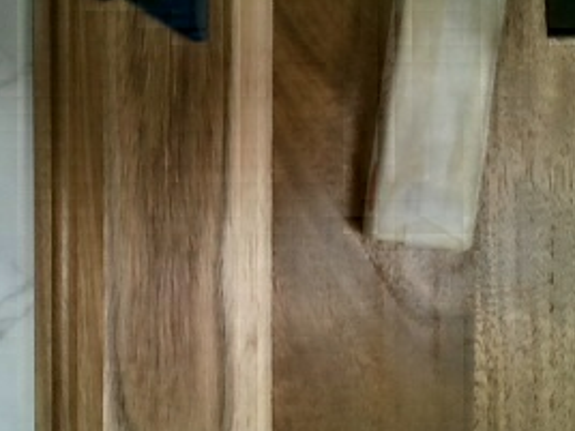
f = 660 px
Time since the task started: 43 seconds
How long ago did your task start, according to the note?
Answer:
43 seconds ago
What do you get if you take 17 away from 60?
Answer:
Taking 17 away from 60 leaves 43.
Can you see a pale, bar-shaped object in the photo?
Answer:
Yes, a pale bar-shaped object comes down from the top edge.
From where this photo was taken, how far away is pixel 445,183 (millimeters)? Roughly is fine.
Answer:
Around 219 mm.
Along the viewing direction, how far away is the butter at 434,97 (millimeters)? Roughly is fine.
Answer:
Around 217 mm.
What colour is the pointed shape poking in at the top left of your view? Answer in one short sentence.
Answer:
The pointed shape is dark blue.
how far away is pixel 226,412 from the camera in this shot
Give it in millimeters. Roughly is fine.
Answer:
Around 250 mm.
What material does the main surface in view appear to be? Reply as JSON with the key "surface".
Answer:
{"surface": "wood"}
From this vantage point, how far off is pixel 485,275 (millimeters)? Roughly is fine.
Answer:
Around 246 mm.
